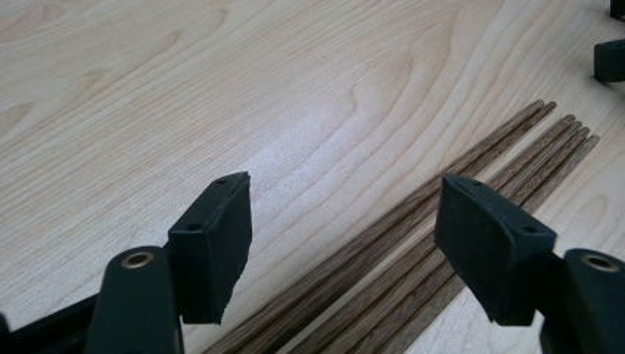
The range from the camera to the point at (x=187, y=258) is 7 centimeters.
Seen from the camera, the sticks at (x=413, y=251) lies at a depth of 14 centimeters.
The point at (x=137, y=149) lies at roughly 15 centimeters from the camera.
The camera sees the point at (x=609, y=140) at a depth of 18 centimeters.
The direct distance between the sticks at (x=413, y=251) and the point at (x=46, y=229) works out to 15 centimeters.
The estimated depth of the point at (x=46, y=229) from the camera is 13 centimeters.
